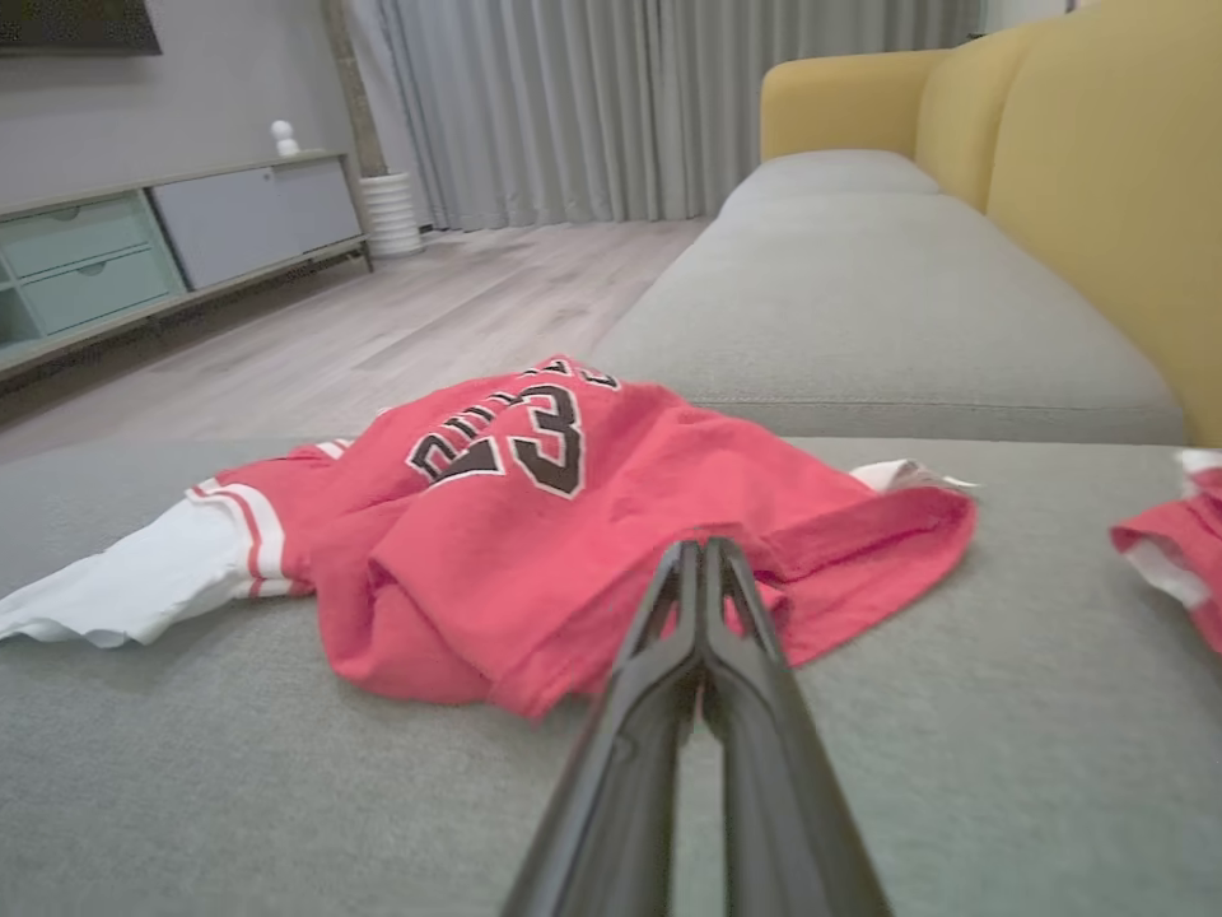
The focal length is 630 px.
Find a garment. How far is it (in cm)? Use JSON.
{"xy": [475, 526], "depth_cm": 24.3}
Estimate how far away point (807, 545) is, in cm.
25.4
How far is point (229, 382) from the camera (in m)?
1.694
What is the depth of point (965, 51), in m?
1.676
